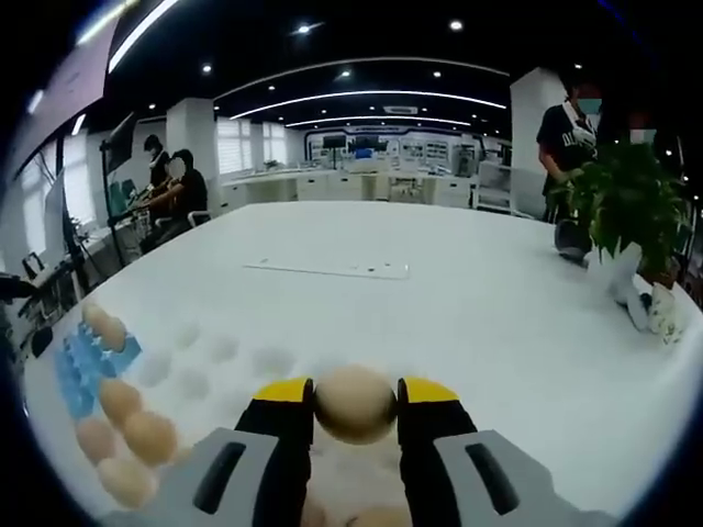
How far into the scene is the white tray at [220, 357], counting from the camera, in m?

about 0.174 m

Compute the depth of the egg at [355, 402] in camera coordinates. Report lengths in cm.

about 9.0 cm

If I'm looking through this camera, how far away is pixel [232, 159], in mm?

about 4783 mm

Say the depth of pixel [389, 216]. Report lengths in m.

about 0.679 m

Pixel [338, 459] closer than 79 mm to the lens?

no

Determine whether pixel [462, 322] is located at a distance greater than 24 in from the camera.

no

